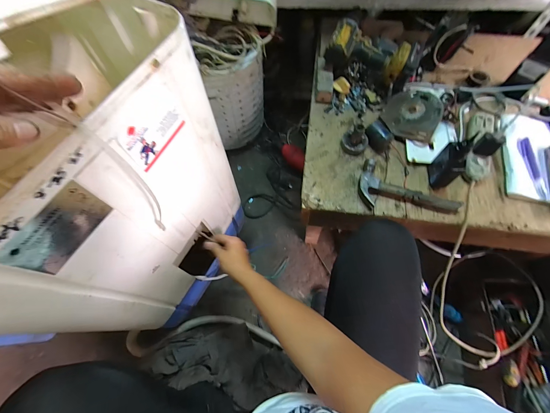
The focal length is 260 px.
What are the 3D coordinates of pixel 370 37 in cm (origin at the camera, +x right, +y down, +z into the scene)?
(25.7, -45.4, 69.3)

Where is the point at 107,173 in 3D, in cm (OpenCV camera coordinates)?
(-18.3, -3.6, 28.0)

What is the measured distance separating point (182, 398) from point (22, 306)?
0.38m

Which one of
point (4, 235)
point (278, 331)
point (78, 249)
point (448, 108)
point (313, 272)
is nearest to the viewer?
point (4, 235)

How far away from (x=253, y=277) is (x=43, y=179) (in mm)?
348

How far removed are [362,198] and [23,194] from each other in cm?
51.1

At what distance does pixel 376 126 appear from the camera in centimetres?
57.9

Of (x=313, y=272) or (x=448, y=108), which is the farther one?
(x=313, y=272)

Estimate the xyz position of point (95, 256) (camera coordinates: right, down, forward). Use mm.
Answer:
(-222, 62, 318)

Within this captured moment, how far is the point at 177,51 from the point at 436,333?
878 millimetres

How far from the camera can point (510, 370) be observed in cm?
56.4

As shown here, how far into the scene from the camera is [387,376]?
284 mm

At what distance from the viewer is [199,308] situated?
79.4 cm

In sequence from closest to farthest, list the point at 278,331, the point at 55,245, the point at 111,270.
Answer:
the point at 55,245, the point at 111,270, the point at 278,331

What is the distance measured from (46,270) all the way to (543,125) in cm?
89.0

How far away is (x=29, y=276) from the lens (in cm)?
25.6

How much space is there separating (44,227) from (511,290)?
93.3 cm

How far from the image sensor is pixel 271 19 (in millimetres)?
726

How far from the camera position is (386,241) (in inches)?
17.25

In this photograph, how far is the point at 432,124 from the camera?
1.849 feet

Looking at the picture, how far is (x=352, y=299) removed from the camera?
0.46m

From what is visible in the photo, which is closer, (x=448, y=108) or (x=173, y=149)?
(x=173, y=149)

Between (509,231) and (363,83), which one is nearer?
(509,231)
